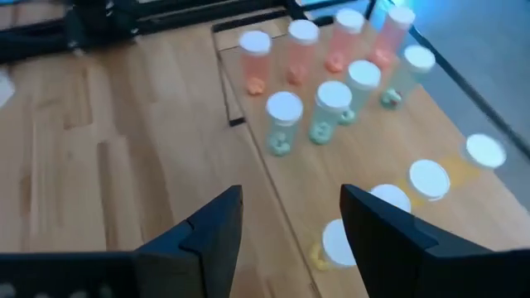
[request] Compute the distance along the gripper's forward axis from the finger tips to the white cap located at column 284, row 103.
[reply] 10.3 cm
